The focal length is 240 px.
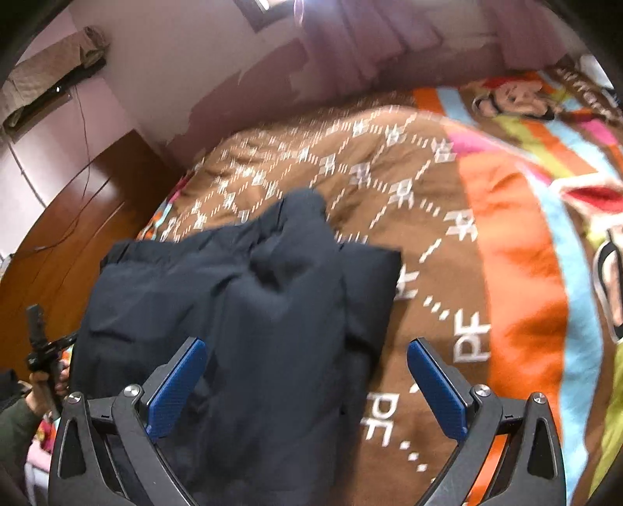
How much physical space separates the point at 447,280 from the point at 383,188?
13.3 centimetres

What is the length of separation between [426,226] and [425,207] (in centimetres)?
2.4

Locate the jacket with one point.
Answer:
(241, 303)

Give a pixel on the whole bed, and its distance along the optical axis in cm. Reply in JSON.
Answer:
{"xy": [506, 218], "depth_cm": 14.7}

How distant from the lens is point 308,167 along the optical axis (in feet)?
1.126

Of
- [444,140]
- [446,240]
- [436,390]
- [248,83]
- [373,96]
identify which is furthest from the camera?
[248,83]

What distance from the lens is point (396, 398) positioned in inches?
4.96

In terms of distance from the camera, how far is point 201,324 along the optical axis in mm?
141

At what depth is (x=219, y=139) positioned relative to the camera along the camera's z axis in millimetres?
1027

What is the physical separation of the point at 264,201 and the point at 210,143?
0.977 meters

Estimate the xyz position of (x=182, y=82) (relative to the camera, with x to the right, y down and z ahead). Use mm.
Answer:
(-593, -893, 755)

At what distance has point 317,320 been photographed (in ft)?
0.419

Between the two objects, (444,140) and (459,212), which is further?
(444,140)

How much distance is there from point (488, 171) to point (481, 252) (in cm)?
10.1

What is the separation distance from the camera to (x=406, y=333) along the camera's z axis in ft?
0.491

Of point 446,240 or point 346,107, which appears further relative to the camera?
point 346,107

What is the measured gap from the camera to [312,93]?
0.772 meters

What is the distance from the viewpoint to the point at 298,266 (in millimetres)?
149

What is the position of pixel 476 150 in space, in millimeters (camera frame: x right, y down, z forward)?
(186, -132, 189)
